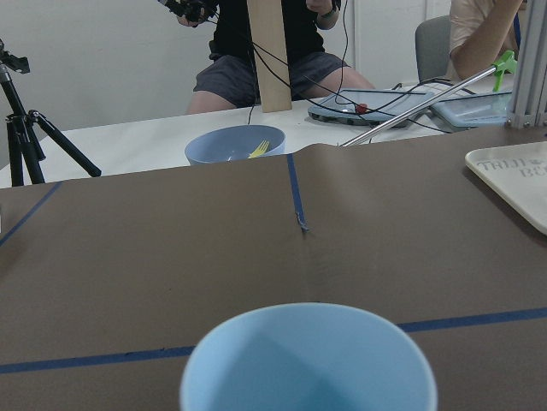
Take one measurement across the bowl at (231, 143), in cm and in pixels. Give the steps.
True size ≈ 19.4 cm
Edges: (185, 149), (284, 136)
Apparent size = √((284 - 185)² + (149 - 136)²) = 100 px
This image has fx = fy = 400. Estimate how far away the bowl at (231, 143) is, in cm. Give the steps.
Distance = focal length × true size / apparent size = 400 × 19.4 / 100 = 77.6 cm
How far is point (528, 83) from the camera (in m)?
0.60
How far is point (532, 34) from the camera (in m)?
0.56
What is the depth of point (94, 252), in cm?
48.2
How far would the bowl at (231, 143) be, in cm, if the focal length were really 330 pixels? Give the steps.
Distance = focal length × true size / apparent size = 330 × 19.4 / 100 = 64.0 cm
